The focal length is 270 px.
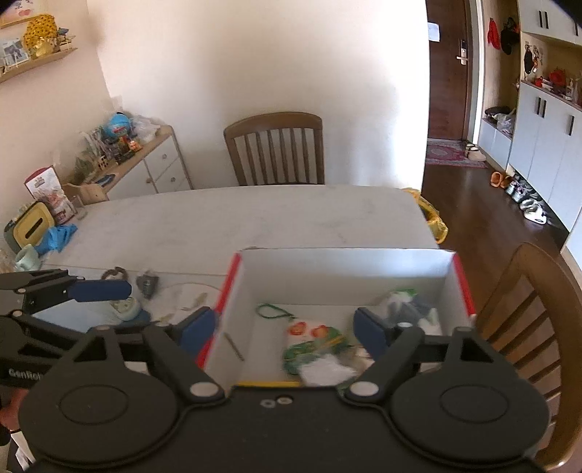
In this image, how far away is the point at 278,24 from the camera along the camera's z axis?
2.811 feet

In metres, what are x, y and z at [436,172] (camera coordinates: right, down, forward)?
(1.319, -0.668, 2.052)

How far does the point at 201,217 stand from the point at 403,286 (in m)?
0.468

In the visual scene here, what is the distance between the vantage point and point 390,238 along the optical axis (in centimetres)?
47.4

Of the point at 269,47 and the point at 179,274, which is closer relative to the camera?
the point at 179,274

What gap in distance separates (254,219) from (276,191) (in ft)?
0.369

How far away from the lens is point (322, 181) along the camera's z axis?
4.119ft

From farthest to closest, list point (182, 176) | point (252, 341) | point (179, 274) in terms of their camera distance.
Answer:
point (182, 176)
point (179, 274)
point (252, 341)

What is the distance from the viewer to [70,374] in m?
0.048

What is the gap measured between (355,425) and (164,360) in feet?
0.176

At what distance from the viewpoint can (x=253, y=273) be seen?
1.185 feet

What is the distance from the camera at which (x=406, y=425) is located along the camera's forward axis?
0.137 feet

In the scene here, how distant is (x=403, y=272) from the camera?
0.322 m

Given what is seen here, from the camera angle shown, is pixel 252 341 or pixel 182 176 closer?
pixel 252 341

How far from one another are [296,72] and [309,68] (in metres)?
0.061

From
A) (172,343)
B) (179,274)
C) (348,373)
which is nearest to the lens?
(172,343)

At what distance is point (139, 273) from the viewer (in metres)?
0.502

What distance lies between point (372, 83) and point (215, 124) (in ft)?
2.536

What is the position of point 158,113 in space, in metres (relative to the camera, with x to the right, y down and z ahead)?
(-0.675, -0.714, 1.185)

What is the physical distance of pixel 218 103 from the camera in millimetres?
1141

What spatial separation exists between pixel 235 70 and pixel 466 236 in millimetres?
1626

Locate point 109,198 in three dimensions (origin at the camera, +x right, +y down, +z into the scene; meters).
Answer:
(-0.659, -0.186, 0.846)

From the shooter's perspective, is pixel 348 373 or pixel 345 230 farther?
pixel 345 230
